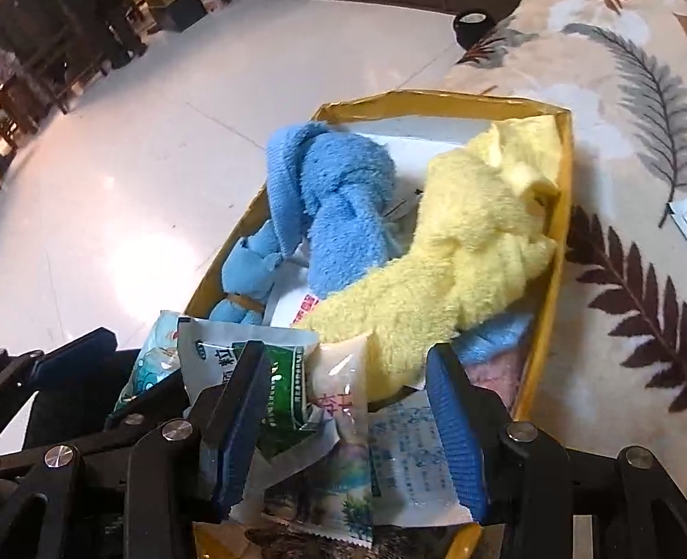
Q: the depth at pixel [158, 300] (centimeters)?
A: 91.9 centimeters.
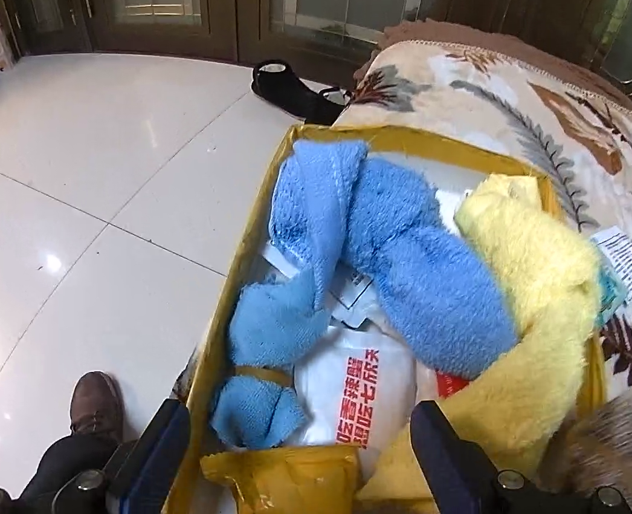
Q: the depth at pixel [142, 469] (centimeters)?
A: 7.2 centimeters.
